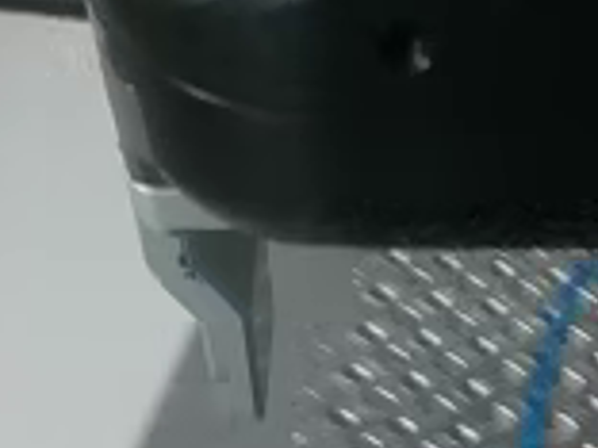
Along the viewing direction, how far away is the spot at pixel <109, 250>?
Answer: 1455 mm.
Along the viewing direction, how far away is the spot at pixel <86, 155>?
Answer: 1599 mm.
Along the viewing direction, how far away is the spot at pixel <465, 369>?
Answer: 389 mm.
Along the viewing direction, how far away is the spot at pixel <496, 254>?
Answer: 432 mm.
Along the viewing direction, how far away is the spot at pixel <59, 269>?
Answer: 1428 mm.
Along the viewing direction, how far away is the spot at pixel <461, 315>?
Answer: 410 mm.
